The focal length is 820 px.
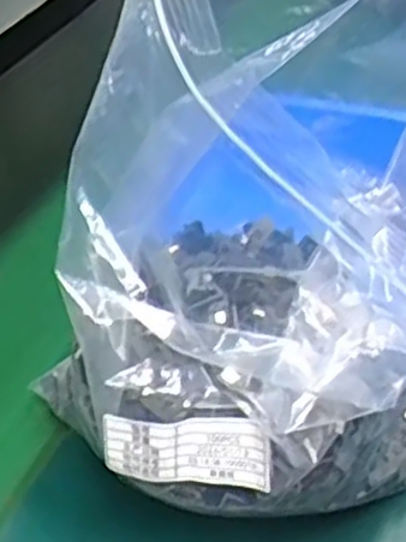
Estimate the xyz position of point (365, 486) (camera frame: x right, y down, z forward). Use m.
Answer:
(0.080, 0.105, 0.394)

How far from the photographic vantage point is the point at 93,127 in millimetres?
321

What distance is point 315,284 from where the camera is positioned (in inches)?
15.73

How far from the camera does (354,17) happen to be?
334 millimetres

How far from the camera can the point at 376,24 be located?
34.1 centimetres

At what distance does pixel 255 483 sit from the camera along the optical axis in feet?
1.11

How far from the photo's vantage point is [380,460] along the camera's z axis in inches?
15.72

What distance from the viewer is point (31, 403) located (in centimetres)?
48.6

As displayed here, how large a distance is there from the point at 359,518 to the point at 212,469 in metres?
0.12

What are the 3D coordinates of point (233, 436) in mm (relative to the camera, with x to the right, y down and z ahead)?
(13, 70, 342)

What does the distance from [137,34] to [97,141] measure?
1.63 inches

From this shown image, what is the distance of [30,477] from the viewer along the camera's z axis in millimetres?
430

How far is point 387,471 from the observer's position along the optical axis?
0.40m

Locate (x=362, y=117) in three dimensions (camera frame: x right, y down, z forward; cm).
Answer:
(7.2, -6.9, 39.0)

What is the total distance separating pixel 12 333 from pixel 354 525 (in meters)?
0.26

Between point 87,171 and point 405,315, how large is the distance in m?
0.15
